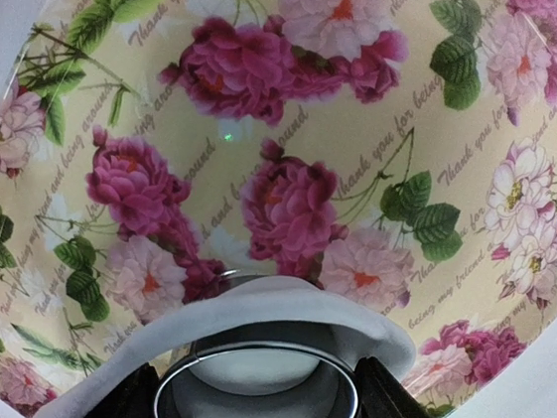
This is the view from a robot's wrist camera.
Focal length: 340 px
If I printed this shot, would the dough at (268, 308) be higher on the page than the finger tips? yes
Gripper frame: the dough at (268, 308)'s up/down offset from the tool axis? up by 21 mm
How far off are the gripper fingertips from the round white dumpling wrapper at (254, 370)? approx. 25 mm
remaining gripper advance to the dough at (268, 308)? approx. 9 mm
